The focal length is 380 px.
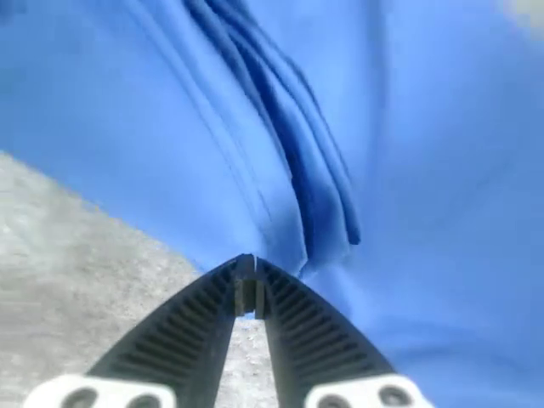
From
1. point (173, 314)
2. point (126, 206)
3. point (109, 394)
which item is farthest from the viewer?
point (126, 206)

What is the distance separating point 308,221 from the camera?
0.495 feet

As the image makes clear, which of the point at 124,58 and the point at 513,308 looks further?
the point at 513,308

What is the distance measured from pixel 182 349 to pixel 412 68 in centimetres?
11.1

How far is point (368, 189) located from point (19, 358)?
179 millimetres

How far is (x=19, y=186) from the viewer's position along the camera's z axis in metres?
0.149

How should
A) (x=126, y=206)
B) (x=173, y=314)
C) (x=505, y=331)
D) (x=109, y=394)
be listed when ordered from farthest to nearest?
(x=505, y=331) > (x=126, y=206) > (x=173, y=314) > (x=109, y=394)

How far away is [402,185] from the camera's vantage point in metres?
0.145

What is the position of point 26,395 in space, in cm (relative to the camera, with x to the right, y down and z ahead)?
(-12.5, 9.4, 18.7)

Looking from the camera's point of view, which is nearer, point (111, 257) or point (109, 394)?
point (109, 394)

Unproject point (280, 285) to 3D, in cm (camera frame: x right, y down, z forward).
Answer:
(0.0, 2.4, 11.5)

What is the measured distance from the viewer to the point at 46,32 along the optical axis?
0.406 feet

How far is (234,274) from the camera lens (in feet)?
0.395

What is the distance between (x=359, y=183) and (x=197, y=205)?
0.062 m

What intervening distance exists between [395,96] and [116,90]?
9.5 centimetres

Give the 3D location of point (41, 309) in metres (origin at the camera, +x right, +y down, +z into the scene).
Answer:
(-0.107, 0.047, 0.171)

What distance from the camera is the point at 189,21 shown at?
0.399 feet

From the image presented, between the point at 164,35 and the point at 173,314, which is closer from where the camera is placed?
the point at 173,314

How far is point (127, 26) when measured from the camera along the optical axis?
124 mm

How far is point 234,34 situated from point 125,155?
2.26 inches

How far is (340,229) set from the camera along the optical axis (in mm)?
151

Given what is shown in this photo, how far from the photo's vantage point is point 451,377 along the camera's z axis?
0.180 m
